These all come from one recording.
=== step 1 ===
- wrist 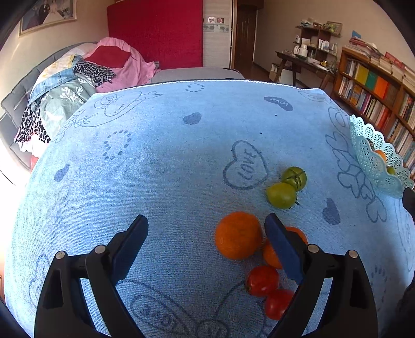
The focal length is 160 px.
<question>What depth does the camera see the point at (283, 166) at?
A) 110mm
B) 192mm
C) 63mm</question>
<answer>B) 192mm</answer>
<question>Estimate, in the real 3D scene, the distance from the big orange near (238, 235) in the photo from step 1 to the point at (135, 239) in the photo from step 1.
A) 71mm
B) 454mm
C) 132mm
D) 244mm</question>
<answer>A) 71mm</answer>
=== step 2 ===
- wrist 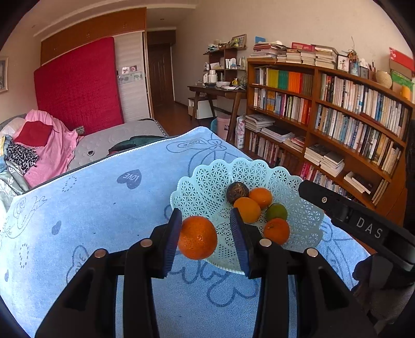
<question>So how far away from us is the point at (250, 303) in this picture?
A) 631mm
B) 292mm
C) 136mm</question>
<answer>C) 136mm</answer>
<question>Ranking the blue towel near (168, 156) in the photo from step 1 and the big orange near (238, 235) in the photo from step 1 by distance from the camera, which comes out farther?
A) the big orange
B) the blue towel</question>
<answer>B) the blue towel</answer>
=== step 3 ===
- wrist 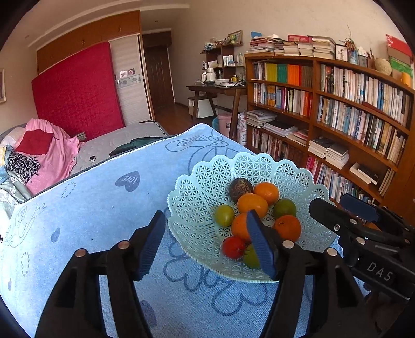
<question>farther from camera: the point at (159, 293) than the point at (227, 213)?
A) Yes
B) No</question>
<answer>B) No</answer>
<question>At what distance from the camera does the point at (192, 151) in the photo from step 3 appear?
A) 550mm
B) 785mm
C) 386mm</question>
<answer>C) 386mm</answer>
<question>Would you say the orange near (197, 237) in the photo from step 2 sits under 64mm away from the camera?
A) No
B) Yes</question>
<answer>A) No</answer>
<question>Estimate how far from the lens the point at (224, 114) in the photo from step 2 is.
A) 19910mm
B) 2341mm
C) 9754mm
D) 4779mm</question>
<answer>B) 2341mm</answer>
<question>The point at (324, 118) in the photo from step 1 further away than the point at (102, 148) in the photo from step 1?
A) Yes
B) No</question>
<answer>A) Yes</answer>
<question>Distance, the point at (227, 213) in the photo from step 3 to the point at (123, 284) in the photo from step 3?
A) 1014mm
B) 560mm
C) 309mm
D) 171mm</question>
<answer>D) 171mm</answer>
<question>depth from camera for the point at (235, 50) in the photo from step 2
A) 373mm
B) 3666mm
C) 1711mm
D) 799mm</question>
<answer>C) 1711mm</answer>
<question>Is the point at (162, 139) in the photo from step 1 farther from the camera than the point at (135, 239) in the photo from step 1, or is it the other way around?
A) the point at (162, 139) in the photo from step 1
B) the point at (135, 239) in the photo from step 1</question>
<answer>A) the point at (162, 139) in the photo from step 1</answer>
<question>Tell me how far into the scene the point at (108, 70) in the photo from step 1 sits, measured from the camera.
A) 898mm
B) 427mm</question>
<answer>A) 898mm</answer>
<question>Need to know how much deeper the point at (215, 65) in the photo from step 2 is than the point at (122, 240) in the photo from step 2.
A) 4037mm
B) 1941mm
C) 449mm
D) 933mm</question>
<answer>B) 1941mm</answer>
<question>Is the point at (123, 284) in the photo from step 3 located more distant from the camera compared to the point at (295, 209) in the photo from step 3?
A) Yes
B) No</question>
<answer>B) No</answer>
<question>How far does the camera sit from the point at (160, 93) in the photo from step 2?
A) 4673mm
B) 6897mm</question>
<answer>A) 4673mm</answer>
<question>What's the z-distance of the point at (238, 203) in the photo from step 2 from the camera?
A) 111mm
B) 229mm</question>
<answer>B) 229mm</answer>
